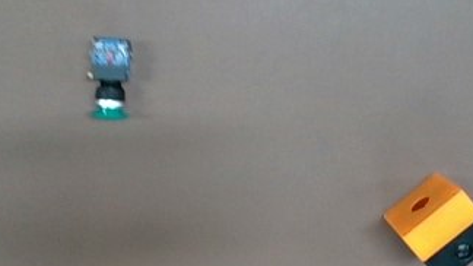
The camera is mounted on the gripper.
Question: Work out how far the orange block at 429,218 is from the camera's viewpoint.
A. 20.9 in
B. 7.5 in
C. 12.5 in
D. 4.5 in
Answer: A

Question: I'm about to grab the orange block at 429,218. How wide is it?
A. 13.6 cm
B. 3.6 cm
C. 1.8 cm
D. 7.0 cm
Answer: D

